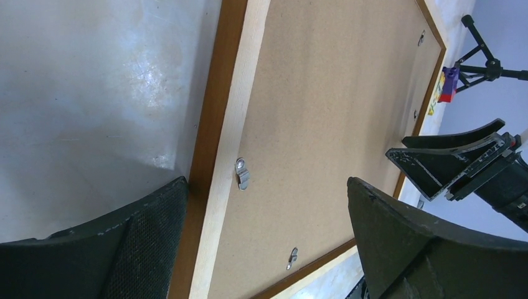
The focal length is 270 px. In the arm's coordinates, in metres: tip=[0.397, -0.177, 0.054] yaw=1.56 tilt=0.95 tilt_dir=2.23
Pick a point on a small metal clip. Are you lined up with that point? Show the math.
Small metal clip: pixel (243, 172)
Going straight down, the gripper lands at: (235, 170)
Gap right in the picture ≈ 0.007 m
Gap up in the picture ≈ -0.004 m
Picture right, in the arm's axes = (cos(yaw), sin(yaw)) = (cos(1.56), sin(1.56)) = (0.011, 1.000)
Picture up, in the arm's axes = (-sin(yaw), cos(yaw)) = (-1.000, 0.011)
Move = gap right * picture right + gap up * picture up = 0.007 * (0.011, 1.000) + (-0.004) * (-1.000, 0.011) = (0.004, 0.007) m
Goal = tip + move = (0.397, -0.177) + (0.004, 0.007) = (0.401, -0.170) m
Length of the move = sqrt(0.004^2 + 0.007^2) = 0.008 m
Lined up (within 0.02 m)? 0.008 < 0.02, so yes
